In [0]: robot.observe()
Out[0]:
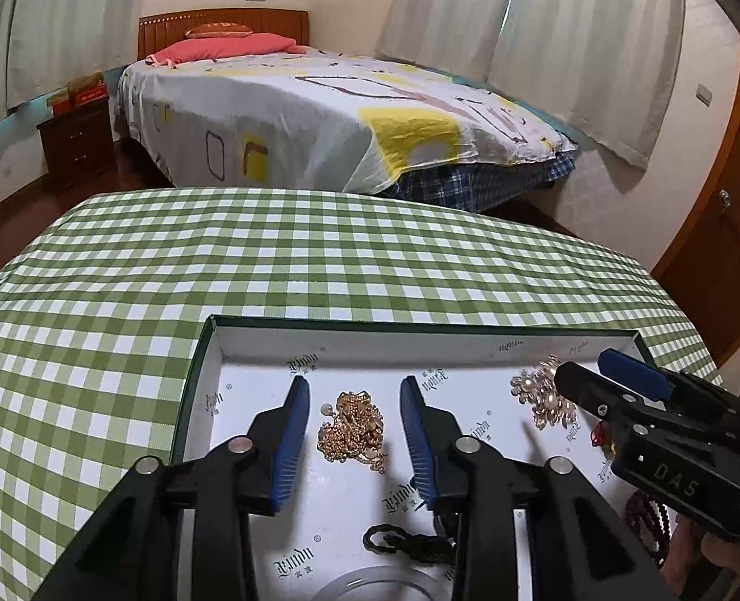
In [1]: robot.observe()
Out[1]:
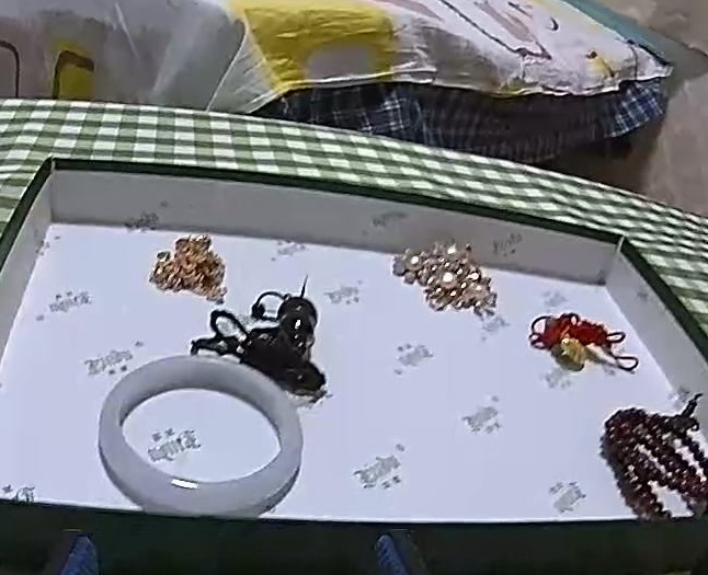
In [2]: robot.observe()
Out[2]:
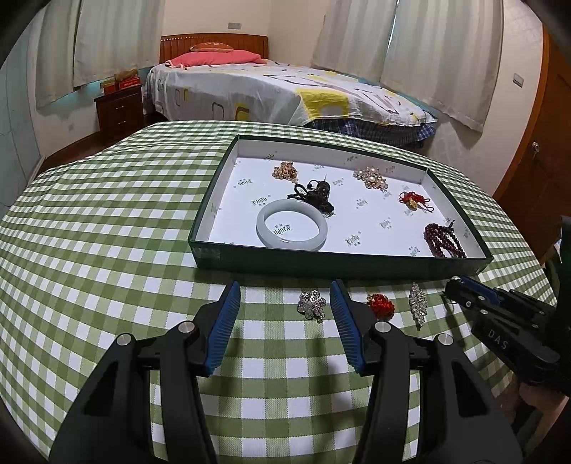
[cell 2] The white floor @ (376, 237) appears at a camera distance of 23 centimetres.
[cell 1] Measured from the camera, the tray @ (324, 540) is 17 centimetres away.
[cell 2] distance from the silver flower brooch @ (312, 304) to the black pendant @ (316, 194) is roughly 13 centimetres
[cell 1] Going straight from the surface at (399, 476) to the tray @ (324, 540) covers 7 centimetres.
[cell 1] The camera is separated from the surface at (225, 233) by 35 centimetres.
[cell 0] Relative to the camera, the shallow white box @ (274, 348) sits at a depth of 16 centimetres.
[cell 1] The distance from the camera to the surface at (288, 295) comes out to 29 centimetres.
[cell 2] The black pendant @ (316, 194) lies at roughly 24 centimetres from the camera.
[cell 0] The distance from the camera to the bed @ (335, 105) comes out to 36 centimetres.
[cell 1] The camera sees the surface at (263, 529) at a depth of 16 centimetres.
